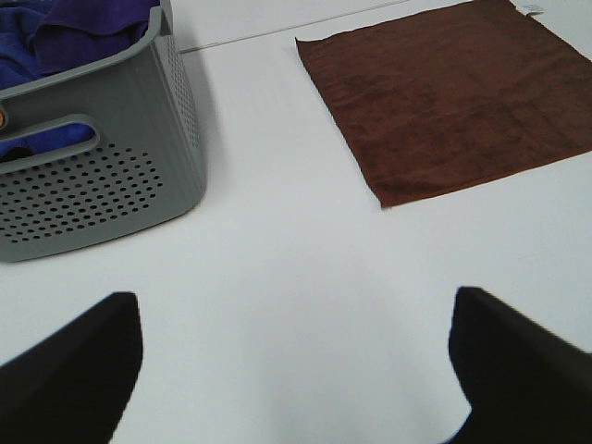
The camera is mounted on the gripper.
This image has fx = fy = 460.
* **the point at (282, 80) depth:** 61.2 centimetres
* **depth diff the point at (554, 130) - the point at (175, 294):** 8.2 centimetres
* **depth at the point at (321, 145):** 52.4 centimetres
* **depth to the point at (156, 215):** 45.8 centimetres
